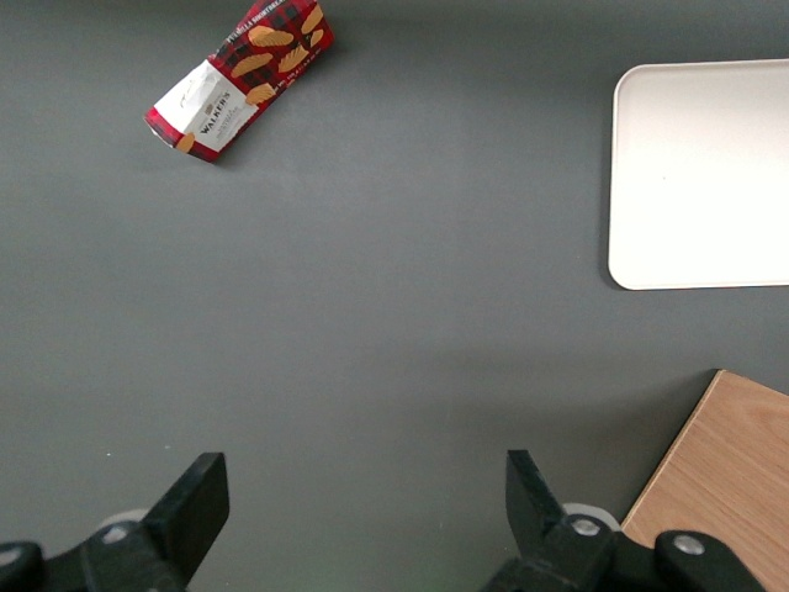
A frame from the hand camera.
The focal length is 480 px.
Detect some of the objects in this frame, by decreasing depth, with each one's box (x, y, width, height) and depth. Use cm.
- white tray: [609, 59, 180, 231], 58.2 cm
- red snack box: [144, 0, 190, 162], 49.2 cm

